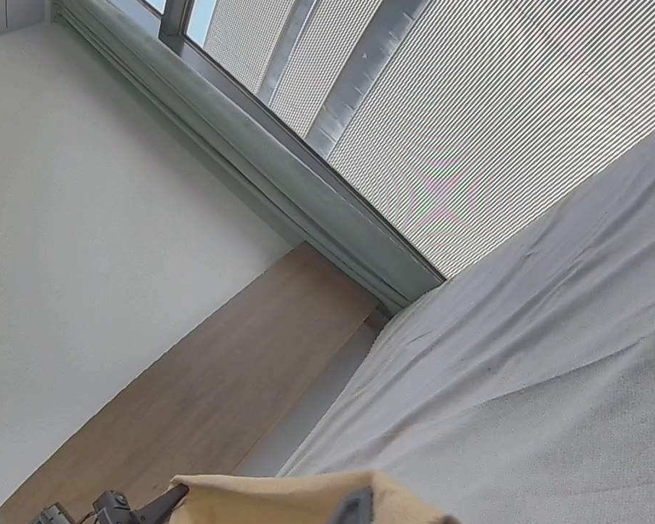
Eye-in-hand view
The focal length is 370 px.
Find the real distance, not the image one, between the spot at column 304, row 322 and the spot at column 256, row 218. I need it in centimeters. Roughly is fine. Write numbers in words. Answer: Fifty-three centimetres
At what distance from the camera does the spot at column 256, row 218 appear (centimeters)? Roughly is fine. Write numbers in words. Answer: One hundred fifty-seven centimetres
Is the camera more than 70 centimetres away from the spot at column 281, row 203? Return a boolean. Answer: True
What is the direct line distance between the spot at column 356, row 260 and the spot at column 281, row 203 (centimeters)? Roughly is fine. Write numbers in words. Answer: Thirty-six centimetres
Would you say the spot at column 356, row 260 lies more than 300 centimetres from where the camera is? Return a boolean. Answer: False
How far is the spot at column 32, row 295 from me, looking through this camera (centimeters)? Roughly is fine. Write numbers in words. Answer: One hundred four centimetres
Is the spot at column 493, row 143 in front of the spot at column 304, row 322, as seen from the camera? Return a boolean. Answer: True
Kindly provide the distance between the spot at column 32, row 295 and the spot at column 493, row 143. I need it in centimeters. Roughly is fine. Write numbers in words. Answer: One hundred forty-nine centimetres
